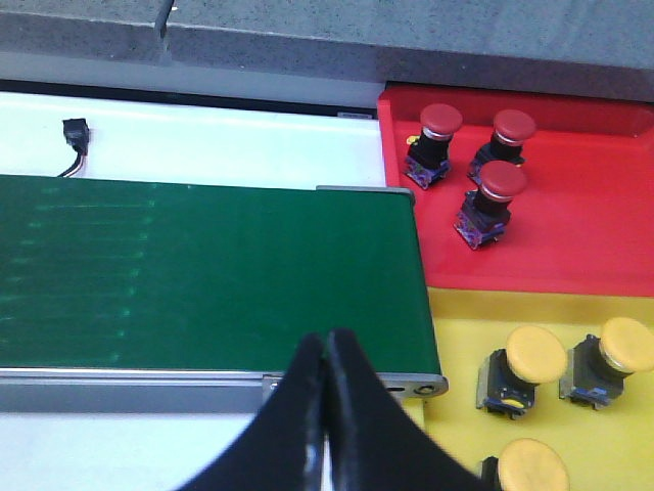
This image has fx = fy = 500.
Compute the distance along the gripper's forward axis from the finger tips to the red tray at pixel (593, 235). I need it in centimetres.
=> 34.9 centimetres
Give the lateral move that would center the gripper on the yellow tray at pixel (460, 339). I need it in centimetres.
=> Right: 10.3 centimetres
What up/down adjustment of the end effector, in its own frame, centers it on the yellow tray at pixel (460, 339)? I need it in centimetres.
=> Down: 14.7 centimetres
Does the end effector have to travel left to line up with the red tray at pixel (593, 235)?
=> No
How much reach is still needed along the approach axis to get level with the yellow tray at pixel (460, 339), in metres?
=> 0.247 metres
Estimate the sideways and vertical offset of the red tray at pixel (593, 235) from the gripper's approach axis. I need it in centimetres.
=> Right: 24.7 centimetres, down: 9.8 centimetres
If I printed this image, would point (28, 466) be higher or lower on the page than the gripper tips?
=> Lower
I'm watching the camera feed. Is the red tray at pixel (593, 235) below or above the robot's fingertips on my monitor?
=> Above
